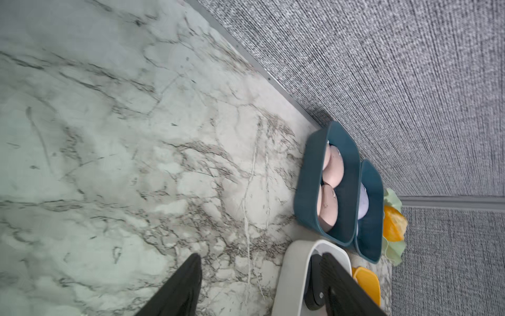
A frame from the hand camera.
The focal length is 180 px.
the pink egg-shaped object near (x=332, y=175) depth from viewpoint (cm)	43
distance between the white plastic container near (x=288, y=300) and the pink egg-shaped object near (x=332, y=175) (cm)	27
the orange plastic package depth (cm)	53
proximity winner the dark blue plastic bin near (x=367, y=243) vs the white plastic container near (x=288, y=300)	white plastic container
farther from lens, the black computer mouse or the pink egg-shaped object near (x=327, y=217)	pink egg-shaped object
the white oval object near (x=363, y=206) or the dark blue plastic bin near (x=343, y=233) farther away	white oval object
